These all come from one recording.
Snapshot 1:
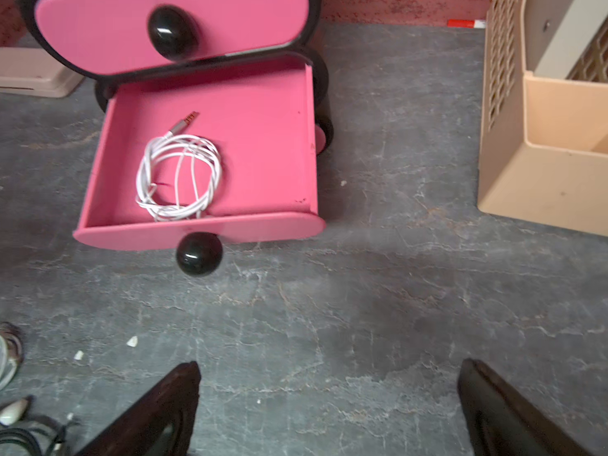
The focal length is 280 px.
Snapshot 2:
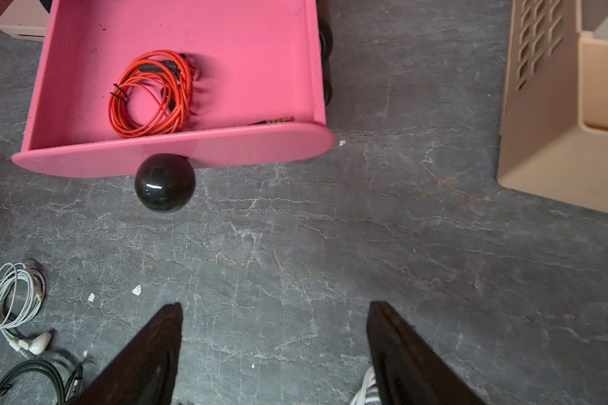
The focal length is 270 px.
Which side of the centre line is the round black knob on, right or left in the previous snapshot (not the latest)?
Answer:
left
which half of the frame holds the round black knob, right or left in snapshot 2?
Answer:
left
